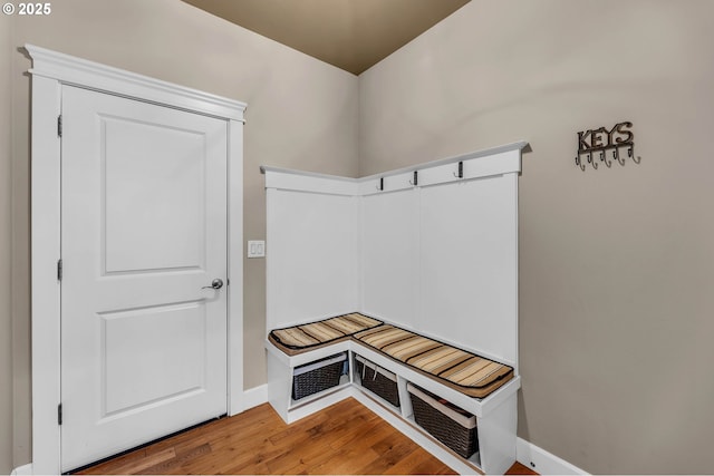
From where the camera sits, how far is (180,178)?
1.88 meters

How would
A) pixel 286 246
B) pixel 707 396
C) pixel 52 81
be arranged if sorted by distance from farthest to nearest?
pixel 286 246 → pixel 52 81 → pixel 707 396

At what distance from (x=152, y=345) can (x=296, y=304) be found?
0.96 m

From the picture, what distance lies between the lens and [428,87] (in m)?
2.18

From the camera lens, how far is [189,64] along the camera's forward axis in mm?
1926

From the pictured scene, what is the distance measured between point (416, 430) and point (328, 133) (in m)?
2.28

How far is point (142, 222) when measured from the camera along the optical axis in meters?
1.77

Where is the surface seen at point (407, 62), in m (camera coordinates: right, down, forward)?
(0.39, -1.35, 2.33)

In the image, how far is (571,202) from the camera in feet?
4.92

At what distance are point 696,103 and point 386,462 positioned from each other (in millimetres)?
2139

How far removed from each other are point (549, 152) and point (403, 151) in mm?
1066

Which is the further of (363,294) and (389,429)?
(363,294)

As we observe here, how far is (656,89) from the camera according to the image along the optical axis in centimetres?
126

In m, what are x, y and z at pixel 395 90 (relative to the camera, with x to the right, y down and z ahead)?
(0.31, -1.19, 2.45)

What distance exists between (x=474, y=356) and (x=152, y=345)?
1937mm

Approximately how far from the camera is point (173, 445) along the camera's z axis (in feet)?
5.81

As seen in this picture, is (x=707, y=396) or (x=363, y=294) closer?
(x=707, y=396)

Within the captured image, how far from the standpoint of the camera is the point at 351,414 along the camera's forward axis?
2064 mm

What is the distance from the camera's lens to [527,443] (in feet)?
5.38

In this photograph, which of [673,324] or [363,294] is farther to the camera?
[363,294]

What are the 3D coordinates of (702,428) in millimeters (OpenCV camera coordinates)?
(1344, 742, 1176)

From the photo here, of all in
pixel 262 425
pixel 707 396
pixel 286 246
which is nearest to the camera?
pixel 707 396

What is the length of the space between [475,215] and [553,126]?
605mm
